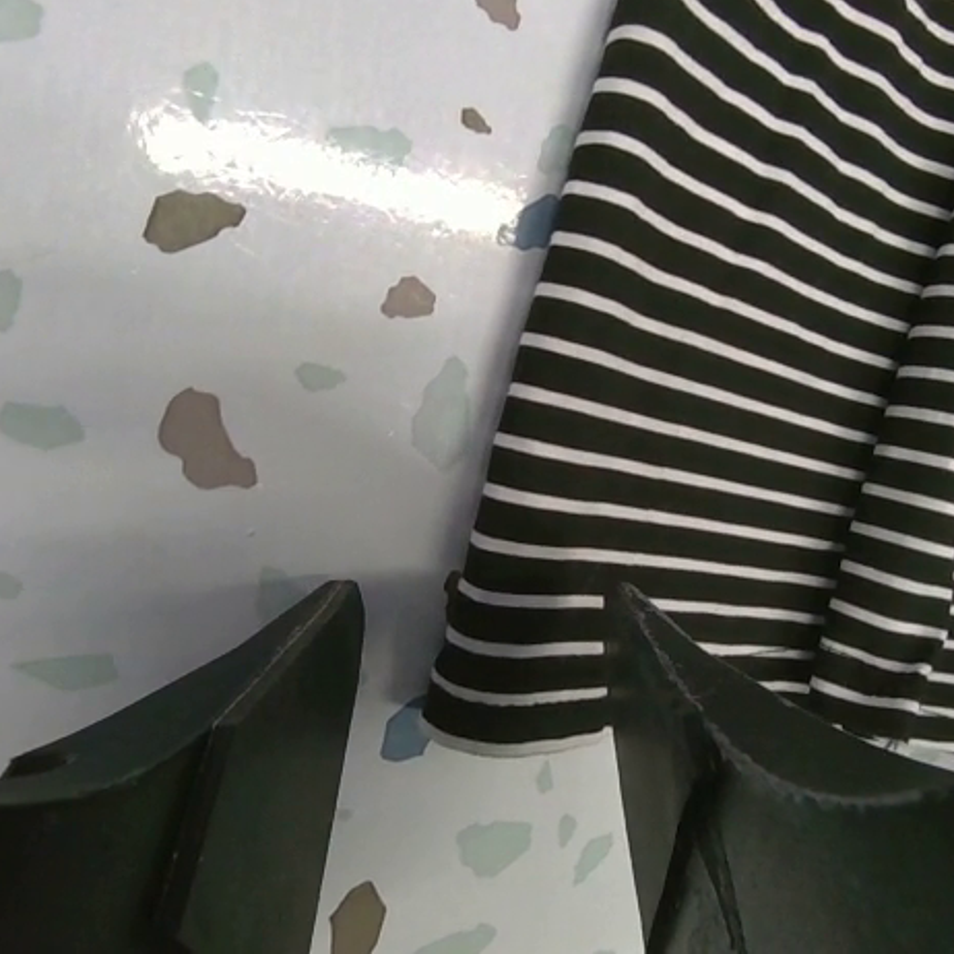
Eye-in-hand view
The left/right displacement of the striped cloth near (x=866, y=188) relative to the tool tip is 0.088m right.
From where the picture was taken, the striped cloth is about 0.185m away.
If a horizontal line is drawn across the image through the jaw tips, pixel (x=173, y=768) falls below it.
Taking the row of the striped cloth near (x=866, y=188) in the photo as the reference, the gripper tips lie below it.
